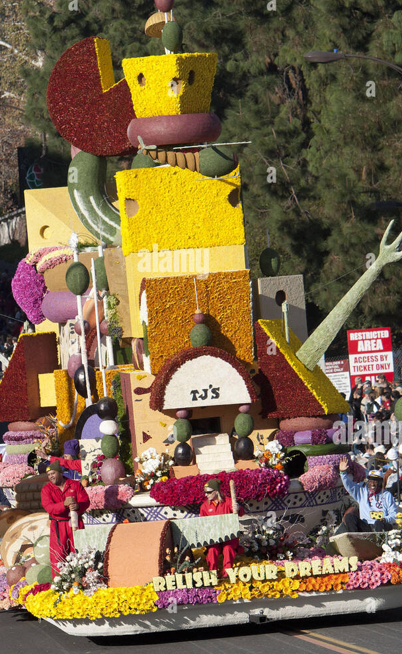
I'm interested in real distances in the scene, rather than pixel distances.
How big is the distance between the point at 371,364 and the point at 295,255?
9181mm

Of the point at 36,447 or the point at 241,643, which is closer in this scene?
the point at 241,643

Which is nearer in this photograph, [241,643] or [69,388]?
[241,643]

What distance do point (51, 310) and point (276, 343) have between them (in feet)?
14.8

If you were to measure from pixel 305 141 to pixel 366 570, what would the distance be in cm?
2578

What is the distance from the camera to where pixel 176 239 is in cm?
1622

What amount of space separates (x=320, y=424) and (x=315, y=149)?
22569 millimetres

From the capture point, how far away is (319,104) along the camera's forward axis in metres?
37.7

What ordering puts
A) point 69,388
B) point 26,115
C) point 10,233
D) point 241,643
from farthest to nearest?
point 10,233, point 26,115, point 69,388, point 241,643

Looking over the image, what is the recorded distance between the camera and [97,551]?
14.1m

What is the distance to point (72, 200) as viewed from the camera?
1978cm

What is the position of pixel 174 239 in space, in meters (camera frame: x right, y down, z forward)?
(-0.33, -1.08, 16.21)

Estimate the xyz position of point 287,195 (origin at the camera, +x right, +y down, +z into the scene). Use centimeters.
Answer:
(247, -373, 3735)

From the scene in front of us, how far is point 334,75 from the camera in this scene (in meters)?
37.0

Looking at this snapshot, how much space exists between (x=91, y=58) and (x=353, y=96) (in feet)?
57.4

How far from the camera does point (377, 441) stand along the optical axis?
25.9m

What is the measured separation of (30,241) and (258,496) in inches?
301

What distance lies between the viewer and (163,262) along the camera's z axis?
16.2 meters

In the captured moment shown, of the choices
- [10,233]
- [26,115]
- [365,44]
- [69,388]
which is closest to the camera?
[69,388]

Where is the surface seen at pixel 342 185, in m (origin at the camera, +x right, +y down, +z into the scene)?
(3.80, -3.82, 35.41)

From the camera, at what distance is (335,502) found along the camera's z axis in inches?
610

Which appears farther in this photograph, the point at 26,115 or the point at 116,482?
the point at 26,115

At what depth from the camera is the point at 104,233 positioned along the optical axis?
64.3 feet
